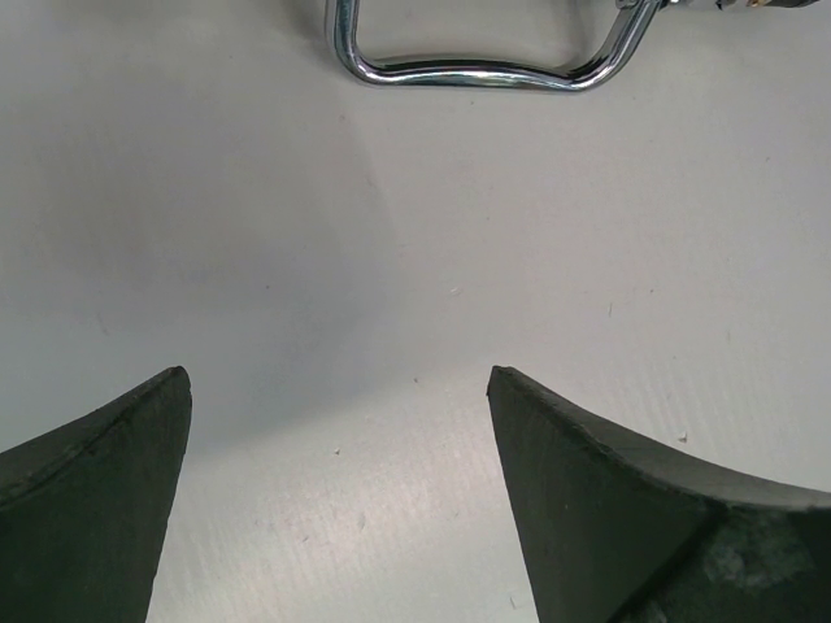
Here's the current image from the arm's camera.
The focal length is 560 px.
Operator: How far do the arm's fingertips sit from the chrome handle?
Robot: Around 0.123 m, I'd say.
